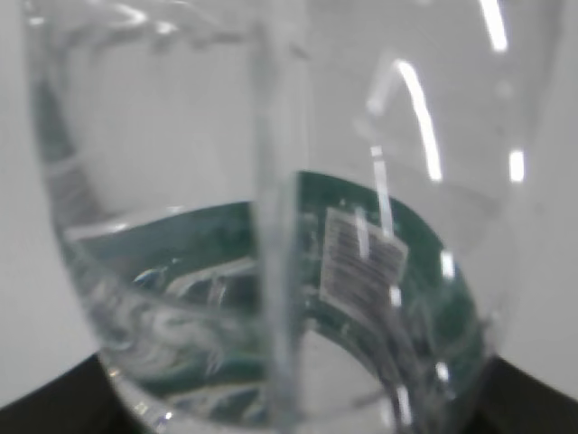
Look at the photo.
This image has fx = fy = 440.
[request] What's the 3D distance the spot at pixel (x=2, y=233) to the spot at pixel (x=0, y=148)?
A. 9 cm
B. 5 cm
[reply] B
[request] Depth to the spot at pixel (x=2, y=233), please.
A. 14 cm
B. 124 cm
C. 59 cm
D. 28 cm
[reply] D
[request] Pick the farther one: the spot at pixel (x=68, y=286) or the spot at pixel (x=13, y=387).
A. the spot at pixel (x=13, y=387)
B. the spot at pixel (x=68, y=286)
[reply] B
[request] Estimate how far from the lens the spot at pixel (x=32, y=132) is.
A. 21 cm
B. 32 cm
[reply] B
[request] How far is the spot at pixel (x=0, y=148) from me, looking through this camera?
A. 28 cm
B. 14 cm
C. 58 cm
[reply] A
[request] Looking at this photo, what's the depth of the spot at pixel (x=31, y=357)?
A. 65 cm
B. 31 cm
C. 137 cm
D. 288 cm
[reply] B
[request] How far are the spot at pixel (x=32, y=132) and the spot at pixel (x=28, y=218) from each other?
A. 6 cm
B. 12 cm
C. 3 cm
[reply] A
